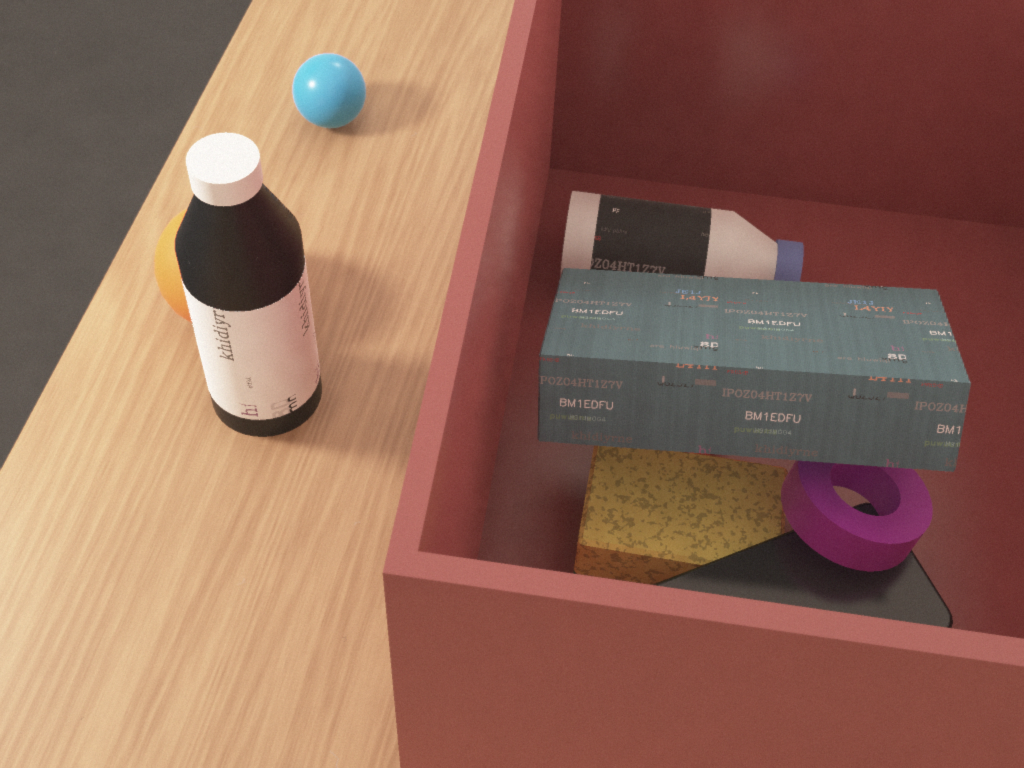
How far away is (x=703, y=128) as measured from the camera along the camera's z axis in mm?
751

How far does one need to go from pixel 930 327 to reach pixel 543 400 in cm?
16.5

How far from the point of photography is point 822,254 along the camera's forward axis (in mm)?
758

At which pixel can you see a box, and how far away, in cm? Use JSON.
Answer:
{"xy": [752, 369], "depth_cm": 53.1}

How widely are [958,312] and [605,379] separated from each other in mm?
284

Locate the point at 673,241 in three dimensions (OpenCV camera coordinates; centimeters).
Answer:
(8.2, -7.2, 69.3)

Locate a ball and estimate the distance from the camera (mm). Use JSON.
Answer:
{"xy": [329, 90], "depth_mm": 778}

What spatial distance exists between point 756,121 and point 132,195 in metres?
1.08

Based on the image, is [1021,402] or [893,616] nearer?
[893,616]

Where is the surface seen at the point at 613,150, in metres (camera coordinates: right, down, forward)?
(0.058, -0.132, 0.774)

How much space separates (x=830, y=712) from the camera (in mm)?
415

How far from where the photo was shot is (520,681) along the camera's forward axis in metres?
0.43

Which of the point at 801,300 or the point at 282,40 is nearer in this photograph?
the point at 801,300

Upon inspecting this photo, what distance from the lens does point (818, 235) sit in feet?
2.52

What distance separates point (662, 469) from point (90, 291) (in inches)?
42.56

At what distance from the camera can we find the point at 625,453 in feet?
2.07

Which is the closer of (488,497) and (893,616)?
(893,616)

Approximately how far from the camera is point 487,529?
646mm

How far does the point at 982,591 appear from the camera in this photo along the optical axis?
0.64 metres
